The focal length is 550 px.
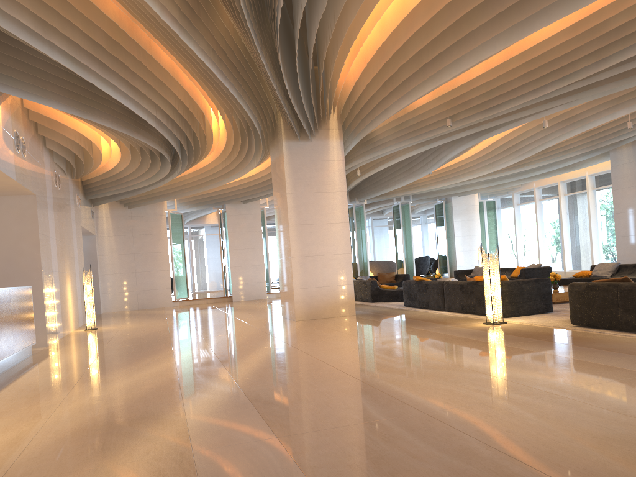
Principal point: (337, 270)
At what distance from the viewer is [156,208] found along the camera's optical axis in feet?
63.5

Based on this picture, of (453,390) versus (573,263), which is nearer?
(453,390)

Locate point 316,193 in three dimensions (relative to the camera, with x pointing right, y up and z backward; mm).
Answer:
(-409, 1522, -10910)

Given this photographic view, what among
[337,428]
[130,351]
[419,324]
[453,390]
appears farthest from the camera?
[419,324]

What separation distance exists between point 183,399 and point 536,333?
14.4 feet

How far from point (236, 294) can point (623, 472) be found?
18105 millimetres

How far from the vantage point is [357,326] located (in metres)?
9.09

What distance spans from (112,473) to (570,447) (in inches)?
94.8

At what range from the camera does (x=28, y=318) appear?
820 centimetres

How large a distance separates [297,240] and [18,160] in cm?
486

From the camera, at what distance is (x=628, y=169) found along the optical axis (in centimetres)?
1417

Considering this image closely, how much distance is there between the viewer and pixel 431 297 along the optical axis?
1083 cm

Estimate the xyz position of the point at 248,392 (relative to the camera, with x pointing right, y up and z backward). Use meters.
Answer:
(-0.75, -1.04, -4.69)

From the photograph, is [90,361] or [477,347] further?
[90,361]

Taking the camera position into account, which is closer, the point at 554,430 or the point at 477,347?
the point at 554,430

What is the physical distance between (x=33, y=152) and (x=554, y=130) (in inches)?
413

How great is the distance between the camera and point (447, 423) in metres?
3.40

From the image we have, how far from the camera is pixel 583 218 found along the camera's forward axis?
19.4 metres

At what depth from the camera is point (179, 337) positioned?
9.34 metres

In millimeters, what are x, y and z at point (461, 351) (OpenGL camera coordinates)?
(1337, -878, -5933)

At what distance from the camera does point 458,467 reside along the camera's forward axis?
2.67 metres

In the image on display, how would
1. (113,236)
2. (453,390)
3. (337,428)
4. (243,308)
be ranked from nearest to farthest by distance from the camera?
(337,428), (453,390), (243,308), (113,236)

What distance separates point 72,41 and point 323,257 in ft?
19.5
